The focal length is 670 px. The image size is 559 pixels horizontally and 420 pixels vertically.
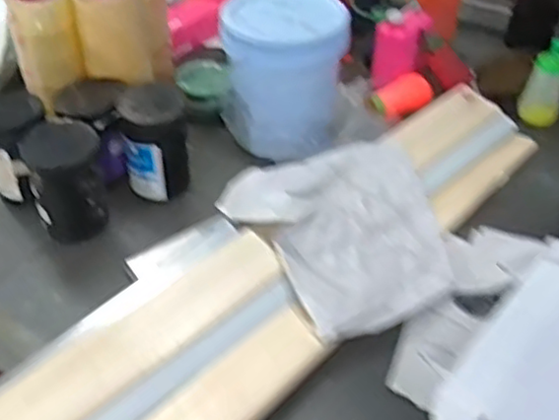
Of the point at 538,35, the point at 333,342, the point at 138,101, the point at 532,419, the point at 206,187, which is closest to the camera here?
the point at 532,419

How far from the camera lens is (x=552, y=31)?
134.4 cm

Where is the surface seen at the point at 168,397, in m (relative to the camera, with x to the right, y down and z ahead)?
(-0.130, 0.217, 0.766)

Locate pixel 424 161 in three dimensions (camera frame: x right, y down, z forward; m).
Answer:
(0.258, -0.089, 1.229)

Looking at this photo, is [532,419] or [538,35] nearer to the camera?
[532,419]

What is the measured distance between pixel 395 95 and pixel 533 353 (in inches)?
22.69

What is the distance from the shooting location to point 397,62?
1224mm

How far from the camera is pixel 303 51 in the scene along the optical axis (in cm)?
99.1

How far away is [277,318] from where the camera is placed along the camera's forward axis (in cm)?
84.9

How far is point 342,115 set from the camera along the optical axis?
1.192m

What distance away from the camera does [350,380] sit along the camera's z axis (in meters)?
0.837

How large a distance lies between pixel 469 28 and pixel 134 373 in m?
1.059

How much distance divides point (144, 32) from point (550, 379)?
74.5 centimetres

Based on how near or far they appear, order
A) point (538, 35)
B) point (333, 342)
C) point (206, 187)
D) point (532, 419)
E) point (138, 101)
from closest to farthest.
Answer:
point (532, 419) → point (333, 342) → point (138, 101) → point (206, 187) → point (538, 35)

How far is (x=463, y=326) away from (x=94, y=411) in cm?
47.7

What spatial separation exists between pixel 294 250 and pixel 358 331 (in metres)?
0.139

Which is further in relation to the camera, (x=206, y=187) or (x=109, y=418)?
(x=206, y=187)

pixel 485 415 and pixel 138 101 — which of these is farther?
pixel 138 101

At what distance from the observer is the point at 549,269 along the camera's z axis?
2.764 ft

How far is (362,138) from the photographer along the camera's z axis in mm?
1080

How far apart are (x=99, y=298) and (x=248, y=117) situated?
382 mm

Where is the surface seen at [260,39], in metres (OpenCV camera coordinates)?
(-0.029, -0.252, 0.980)

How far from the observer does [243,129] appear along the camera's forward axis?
1.112m
